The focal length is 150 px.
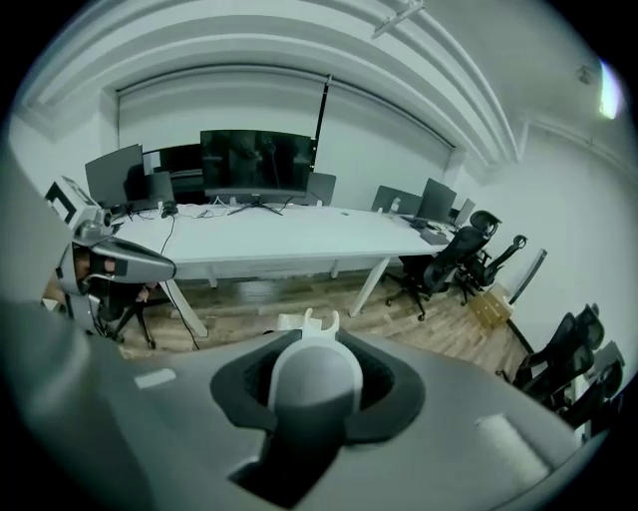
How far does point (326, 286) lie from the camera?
4.946 feet

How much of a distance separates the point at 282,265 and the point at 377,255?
1.034 m

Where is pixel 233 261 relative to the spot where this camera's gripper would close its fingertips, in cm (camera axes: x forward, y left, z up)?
(44.7, 33.4, 2.9)

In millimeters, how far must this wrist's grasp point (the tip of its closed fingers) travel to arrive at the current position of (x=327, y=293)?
1372

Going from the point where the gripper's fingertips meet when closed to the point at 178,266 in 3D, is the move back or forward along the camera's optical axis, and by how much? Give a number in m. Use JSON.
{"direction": "forward", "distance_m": 0.372}

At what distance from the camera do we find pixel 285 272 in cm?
150.3

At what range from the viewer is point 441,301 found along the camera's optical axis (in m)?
1.559

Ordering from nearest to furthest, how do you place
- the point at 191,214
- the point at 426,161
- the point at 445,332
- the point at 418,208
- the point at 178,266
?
the point at 178,266
the point at 191,214
the point at 418,208
the point at 445,332
the point at 426,161

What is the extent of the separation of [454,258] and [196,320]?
2.011 metres

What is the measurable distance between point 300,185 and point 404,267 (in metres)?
1.165

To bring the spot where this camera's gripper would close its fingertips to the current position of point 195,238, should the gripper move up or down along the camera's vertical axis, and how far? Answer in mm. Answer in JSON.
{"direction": "up", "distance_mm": 135}

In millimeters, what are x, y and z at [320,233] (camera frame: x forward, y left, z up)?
(793, -8, 122)

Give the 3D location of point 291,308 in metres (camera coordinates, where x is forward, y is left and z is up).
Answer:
(1.235, 0.234, -0.453)

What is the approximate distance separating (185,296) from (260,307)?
2.317 feet

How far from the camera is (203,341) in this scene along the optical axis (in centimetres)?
83.2

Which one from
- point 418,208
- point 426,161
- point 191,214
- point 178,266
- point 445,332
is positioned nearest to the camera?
point 178,266

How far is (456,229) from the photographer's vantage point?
1.650 m

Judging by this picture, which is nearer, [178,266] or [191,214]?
[178,266]

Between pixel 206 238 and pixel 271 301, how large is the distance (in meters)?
0.830

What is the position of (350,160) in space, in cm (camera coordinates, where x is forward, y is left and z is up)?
(119.2, -27.9, 85.3)

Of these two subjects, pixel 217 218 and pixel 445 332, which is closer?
pixel 217 218

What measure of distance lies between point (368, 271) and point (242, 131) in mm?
1800

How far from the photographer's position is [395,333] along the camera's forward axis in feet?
3.818

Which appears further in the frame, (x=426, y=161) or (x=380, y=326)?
(x=426, y=161)

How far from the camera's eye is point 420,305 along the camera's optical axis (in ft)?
4.345

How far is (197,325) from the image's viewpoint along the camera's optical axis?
789 mm

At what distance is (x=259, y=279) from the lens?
4.666ft
